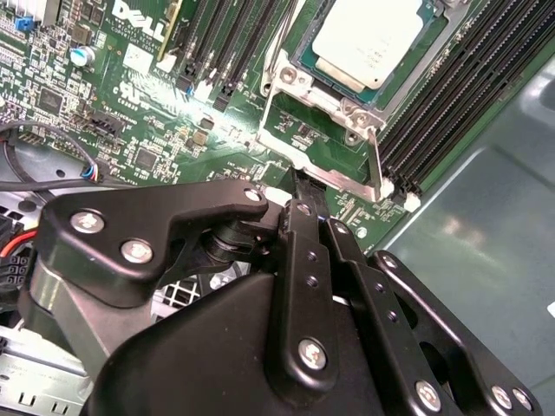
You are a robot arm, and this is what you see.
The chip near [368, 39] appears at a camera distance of 165 mm.
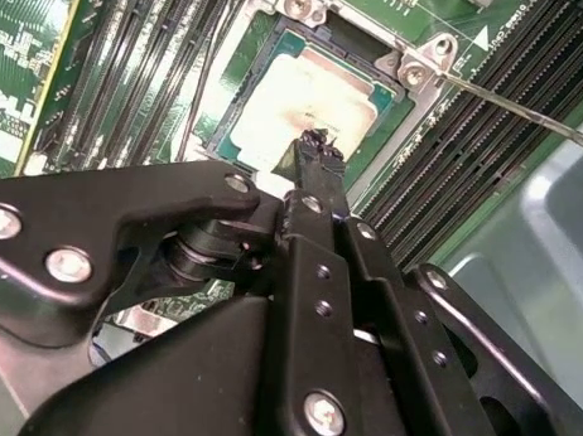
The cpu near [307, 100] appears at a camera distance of 172 mm.
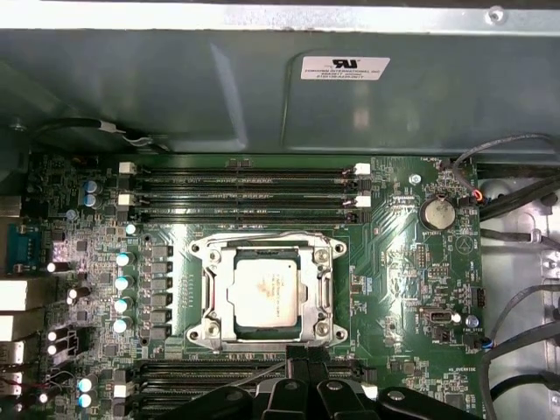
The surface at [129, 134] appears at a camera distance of 205 mm.
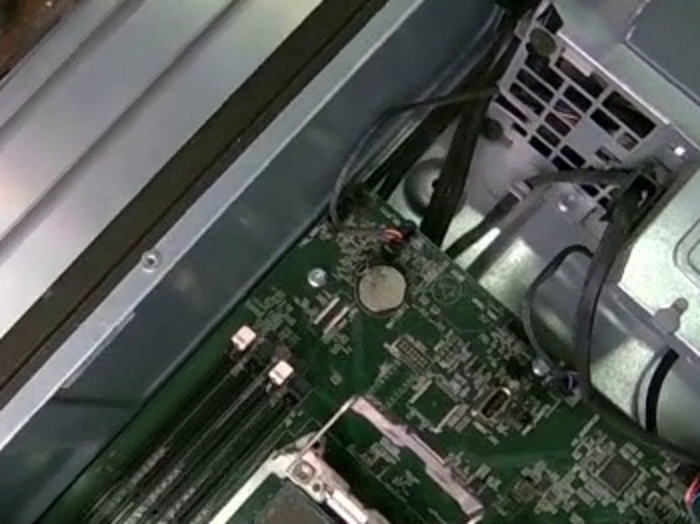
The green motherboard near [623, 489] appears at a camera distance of 326 mm.
